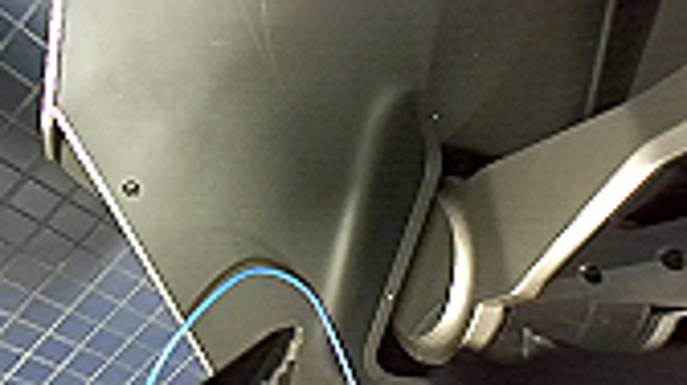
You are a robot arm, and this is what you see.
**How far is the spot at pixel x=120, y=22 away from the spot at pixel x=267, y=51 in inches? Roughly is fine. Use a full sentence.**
Measured point to point, the spot at pixel x=120, y=22 and the spot at pixel x=267, y=51 are 3 in apart.

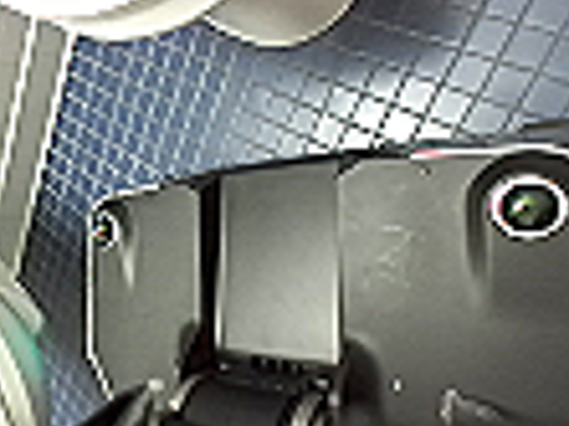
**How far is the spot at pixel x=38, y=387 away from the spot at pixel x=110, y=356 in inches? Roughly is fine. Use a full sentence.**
Measured point to point, the spot at pixel x=38, y=387 and the spot at pixel x=110, y=356 are 6 in apart.

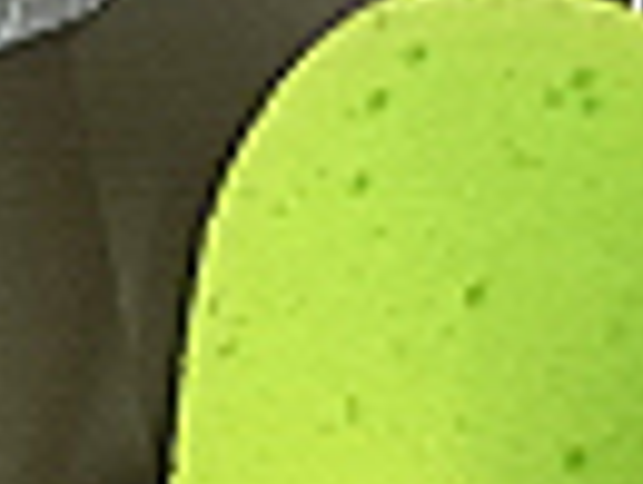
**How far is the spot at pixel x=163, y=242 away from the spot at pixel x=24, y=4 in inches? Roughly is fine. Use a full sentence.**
Measured point to point, the spot at pixel x=163, y=242 and the spot at pixel x=24, y=4 are 17 in apart.

